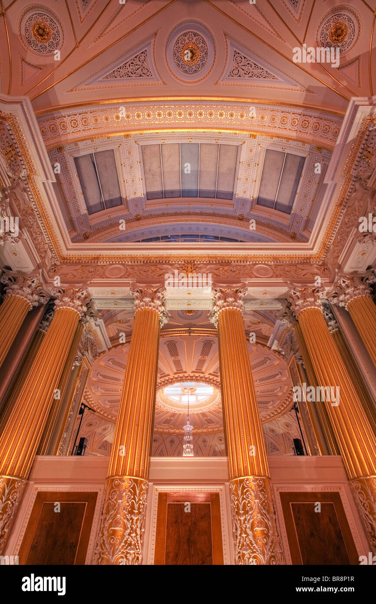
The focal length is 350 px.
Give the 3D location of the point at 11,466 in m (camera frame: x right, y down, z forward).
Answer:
(-2.83, 2.64, 5.61)

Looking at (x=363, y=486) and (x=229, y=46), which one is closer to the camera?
(x=363, y=486)

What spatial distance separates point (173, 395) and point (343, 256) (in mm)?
11090

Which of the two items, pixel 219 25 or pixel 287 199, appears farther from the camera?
pixel 287 199

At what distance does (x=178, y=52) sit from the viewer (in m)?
8.43

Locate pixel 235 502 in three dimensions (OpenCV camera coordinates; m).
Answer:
(0.72, 3.05, 5.33)

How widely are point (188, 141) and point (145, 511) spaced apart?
875cm

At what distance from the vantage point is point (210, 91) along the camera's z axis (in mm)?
8680

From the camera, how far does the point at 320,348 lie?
7270mm

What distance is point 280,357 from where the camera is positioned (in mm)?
12969

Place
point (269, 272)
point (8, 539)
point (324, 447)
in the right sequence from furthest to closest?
1. point (269, 272)
2. point (324, 447)
3. point (8, 539)

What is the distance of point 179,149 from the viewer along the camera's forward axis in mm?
9883

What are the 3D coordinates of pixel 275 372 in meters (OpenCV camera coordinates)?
(3.53, 2.84, 14.09)

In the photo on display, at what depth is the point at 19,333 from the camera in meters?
7.82

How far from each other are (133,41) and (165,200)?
4.05 m

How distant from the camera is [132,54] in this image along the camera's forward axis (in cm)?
829

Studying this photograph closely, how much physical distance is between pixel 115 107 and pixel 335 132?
5.38m

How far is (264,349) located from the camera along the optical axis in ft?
42.8

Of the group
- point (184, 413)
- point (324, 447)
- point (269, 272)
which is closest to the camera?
point (324, 447)

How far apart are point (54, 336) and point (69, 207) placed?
4.14m

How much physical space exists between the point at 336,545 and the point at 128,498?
3.15 meters

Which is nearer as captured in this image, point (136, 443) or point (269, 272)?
point (136, 443)
